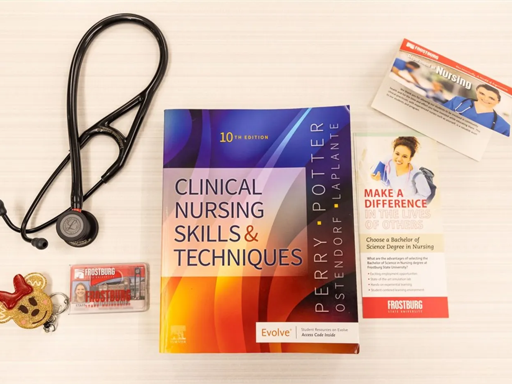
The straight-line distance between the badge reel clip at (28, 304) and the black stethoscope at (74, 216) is 4 inches.
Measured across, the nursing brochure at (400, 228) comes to 4 inches.
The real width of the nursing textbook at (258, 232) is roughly 9 inches.
